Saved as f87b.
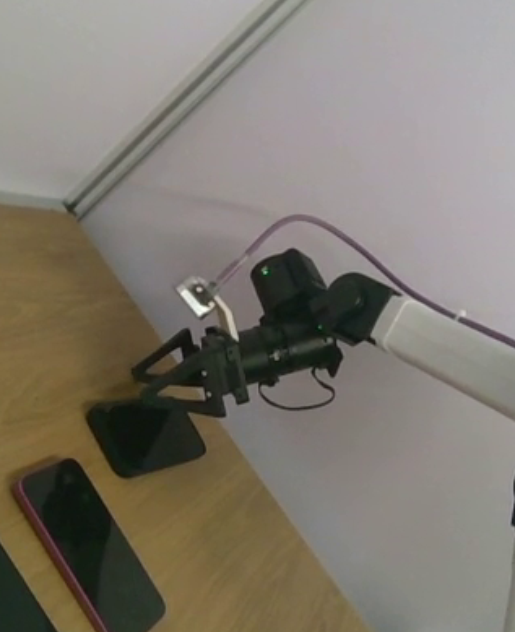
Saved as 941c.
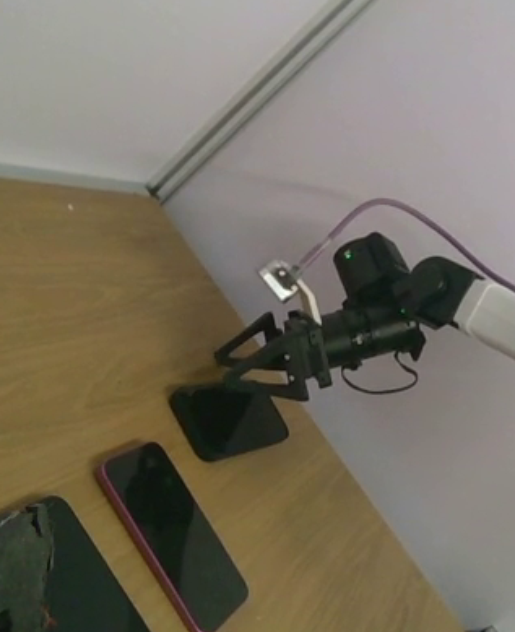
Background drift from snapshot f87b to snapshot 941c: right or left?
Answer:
right
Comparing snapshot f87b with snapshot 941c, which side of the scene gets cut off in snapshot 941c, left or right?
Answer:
right
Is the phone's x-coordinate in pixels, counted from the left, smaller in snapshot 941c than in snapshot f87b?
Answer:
no
